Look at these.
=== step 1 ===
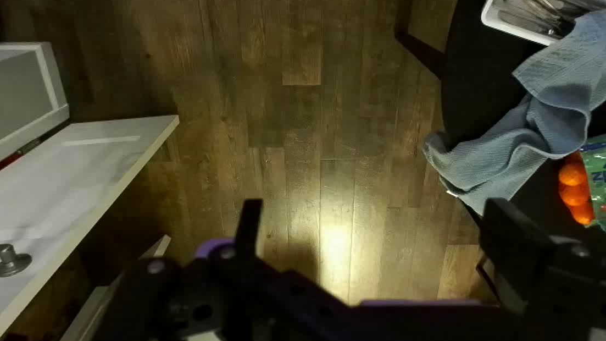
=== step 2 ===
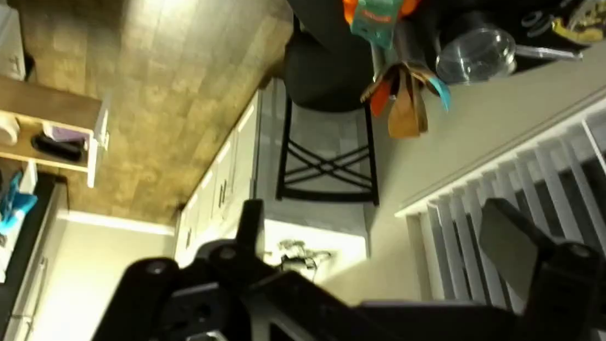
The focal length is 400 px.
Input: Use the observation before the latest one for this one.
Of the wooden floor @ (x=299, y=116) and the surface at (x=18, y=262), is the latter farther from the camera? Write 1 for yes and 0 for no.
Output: 0
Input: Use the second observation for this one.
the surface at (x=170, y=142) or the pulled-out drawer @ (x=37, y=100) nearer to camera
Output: The pulled-out drawer @ (x=37, y=100) is nearer.
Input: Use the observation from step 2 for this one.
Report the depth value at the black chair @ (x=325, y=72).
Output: Around 158 cm.
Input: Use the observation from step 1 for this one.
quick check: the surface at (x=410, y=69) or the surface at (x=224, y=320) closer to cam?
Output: the surface at (x=224, y=320)
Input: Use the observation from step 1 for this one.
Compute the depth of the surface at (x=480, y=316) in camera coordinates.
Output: Close to 9 cm.
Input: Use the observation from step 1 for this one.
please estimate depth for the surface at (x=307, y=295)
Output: Approximately 9 cm.
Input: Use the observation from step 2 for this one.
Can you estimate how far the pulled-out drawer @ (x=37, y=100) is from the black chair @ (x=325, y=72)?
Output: It comes to 121 cm.
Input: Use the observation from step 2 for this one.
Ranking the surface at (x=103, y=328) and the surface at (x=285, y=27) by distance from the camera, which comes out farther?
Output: Probably the surface at (x=285, y=27).
